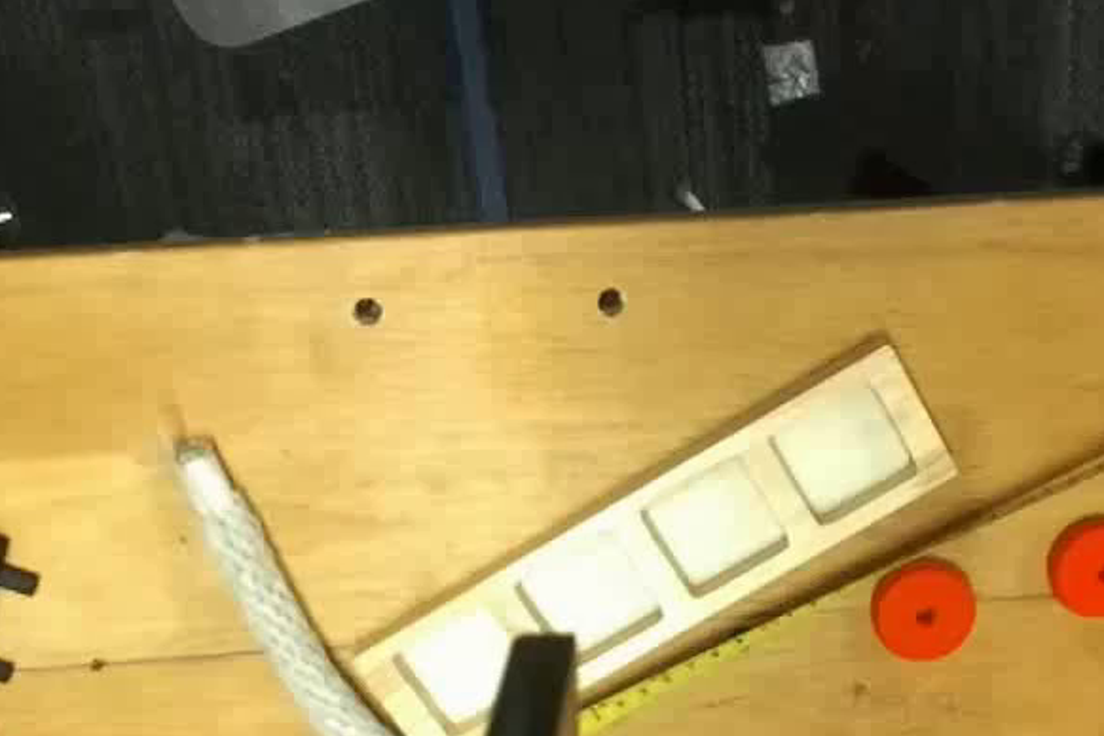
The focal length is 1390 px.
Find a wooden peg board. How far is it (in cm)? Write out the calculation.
Pixel: (828, 463)
Edges: (391, 720), (924, 407)
Apparent span = √((924 − 391)² + (720 − 407)²) = 618 px
True span ≈ 21.6 cm
Distance = focal length × true span / apparent span = 1390 × 21.6 / 618 = 48.6 cm
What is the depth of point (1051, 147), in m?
1.35
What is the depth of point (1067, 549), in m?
0.49
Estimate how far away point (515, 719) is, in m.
0.13
